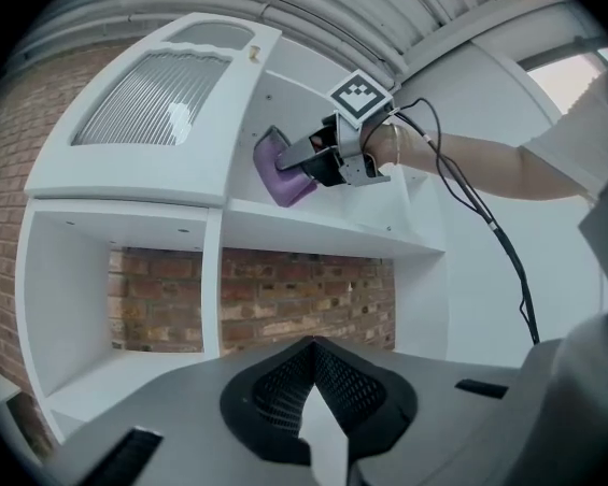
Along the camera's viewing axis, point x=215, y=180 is 15.8cm out.
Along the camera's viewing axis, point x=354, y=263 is 69.2cm out.
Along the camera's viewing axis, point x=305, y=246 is 40.5cm out.
